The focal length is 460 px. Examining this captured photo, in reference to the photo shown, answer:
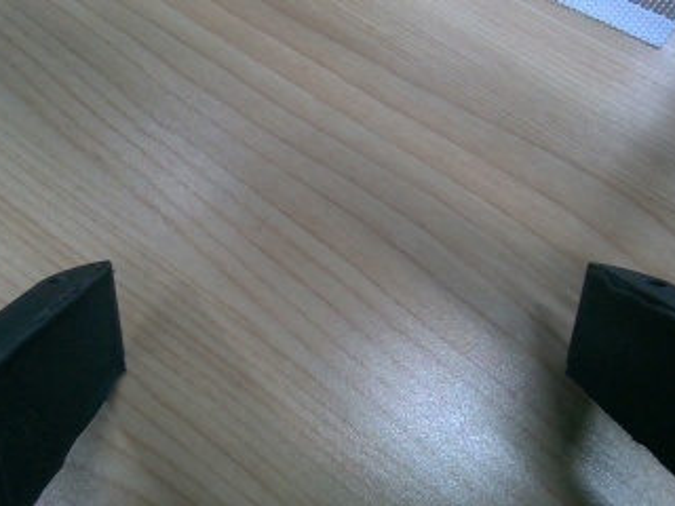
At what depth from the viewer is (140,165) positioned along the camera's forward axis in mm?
117

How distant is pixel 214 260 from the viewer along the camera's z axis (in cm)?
10.7

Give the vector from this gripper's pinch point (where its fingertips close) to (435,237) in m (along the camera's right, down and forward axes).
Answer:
(0.023, -0.010, 0.001)

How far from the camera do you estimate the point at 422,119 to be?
129 millimetres

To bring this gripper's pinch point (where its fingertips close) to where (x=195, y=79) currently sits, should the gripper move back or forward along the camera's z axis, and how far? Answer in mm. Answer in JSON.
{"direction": "forward", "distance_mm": 18}

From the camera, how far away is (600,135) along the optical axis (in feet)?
0.427

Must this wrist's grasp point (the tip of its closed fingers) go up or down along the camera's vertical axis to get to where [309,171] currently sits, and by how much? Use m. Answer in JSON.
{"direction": "up", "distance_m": 0.028}

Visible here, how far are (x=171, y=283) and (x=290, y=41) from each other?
0.084m

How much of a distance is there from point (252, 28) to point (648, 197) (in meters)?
0.121

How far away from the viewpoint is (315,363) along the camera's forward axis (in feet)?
0.324

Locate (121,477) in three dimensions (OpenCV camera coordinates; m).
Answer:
(-0.043, 0.044, 0.087)

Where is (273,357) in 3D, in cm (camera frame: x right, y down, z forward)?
(-1.4, 2.3, 9.9)

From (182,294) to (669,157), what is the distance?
0.431 feet

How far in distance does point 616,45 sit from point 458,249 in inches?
3.60

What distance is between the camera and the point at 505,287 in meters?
0.109

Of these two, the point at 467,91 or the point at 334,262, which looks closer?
the point at 334,262

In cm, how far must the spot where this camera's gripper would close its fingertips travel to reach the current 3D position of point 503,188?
4.8

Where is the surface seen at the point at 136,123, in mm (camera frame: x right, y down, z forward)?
(-56, -36, 122)

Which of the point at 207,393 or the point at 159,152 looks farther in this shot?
the point at 159,152

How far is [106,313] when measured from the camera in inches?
3.01

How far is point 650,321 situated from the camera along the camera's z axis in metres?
0.071

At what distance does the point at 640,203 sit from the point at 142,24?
15.1 centimetres

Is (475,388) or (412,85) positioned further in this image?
(412,85)

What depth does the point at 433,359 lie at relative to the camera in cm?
10.1

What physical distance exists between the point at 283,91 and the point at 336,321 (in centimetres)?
6.9
